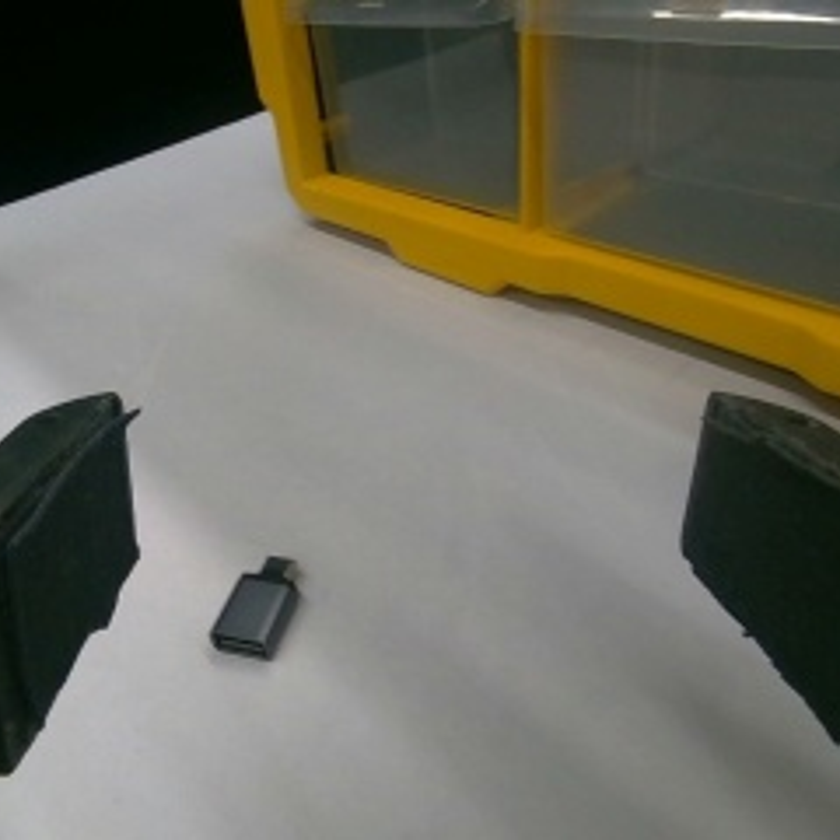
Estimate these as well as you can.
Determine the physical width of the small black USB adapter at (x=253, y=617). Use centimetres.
I'd put it at 1.5 cm.
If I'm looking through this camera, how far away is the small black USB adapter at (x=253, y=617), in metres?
That's 0.171 m.
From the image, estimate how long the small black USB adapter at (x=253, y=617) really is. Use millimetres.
About 25 mm, I think.
